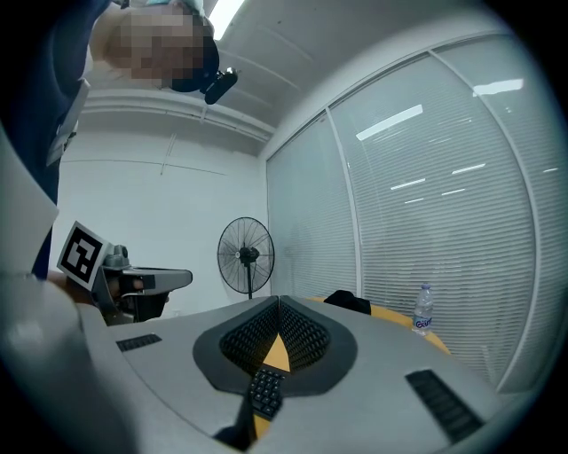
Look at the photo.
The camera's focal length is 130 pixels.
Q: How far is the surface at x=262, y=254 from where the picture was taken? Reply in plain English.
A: Measured from the camera, the surface at x=262, y=254 is 1.3 metres away.
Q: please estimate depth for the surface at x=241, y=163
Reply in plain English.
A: The surface at x=241, y=163 appears at a camera distance of 1.7 metres.
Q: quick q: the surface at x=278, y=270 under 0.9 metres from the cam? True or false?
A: false
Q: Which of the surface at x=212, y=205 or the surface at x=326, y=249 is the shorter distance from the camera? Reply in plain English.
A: Comparing the surface at x=212, y=205 with the surface at x=326, y=249, the nearer to the camera is the surface at x=326, y=249.
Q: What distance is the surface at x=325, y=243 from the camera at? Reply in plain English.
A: The estimated depth of the surface at x=325, y=243 from the camera is 1.0 metres.
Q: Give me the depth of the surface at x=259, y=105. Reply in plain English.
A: In this image, the depth of the surface at x=259, y=105 is roughly 1.5 metres.
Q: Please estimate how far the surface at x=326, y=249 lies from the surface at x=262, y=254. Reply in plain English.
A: Measured point to point, the surface at x=326, y=249 and the surface at x=262, y=254 are 0.6 metres apart.
